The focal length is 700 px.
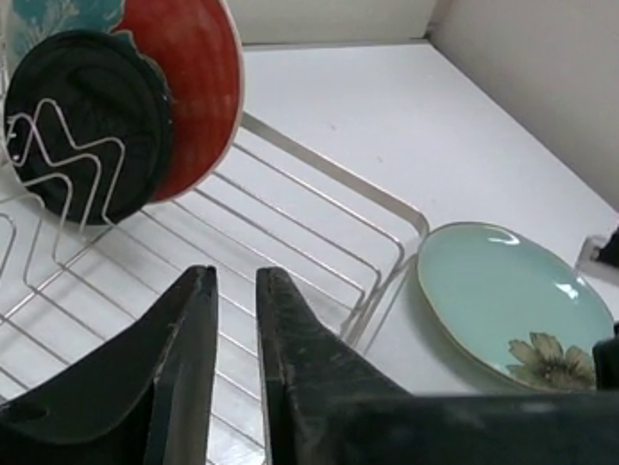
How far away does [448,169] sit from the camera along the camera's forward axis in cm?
80.2

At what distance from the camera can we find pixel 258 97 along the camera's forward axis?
77.7 centimetres

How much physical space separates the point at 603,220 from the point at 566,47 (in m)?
0.24

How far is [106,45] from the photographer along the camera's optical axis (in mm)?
499

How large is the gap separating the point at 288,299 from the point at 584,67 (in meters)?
0.89

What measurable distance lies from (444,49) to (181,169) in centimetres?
67.0

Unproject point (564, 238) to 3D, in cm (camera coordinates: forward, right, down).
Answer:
(77.8, 27.5, 0.6)

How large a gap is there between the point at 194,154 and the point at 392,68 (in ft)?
1.62

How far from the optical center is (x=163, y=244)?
572 mm

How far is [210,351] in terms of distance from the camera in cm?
14.0

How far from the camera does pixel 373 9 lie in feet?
3.23

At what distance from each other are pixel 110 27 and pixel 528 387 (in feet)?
1.43

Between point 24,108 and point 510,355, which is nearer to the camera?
point 24,108

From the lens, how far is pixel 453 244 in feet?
2.22

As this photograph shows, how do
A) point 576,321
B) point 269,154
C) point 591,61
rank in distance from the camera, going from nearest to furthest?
point 576,321 → point 269,154 → point 591,61

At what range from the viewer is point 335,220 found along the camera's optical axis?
0.67 metres

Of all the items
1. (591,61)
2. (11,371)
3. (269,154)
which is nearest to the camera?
(11,371)

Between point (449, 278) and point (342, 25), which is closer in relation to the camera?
point (449, 278)

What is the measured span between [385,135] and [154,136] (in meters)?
0.37

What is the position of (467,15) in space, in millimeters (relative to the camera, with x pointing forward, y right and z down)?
(1031, 232, -320)

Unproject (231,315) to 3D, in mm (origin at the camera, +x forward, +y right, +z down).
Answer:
(543, -61, 64)

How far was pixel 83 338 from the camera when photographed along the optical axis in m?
0.48

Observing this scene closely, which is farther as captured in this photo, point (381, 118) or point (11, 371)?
point (381, 118)
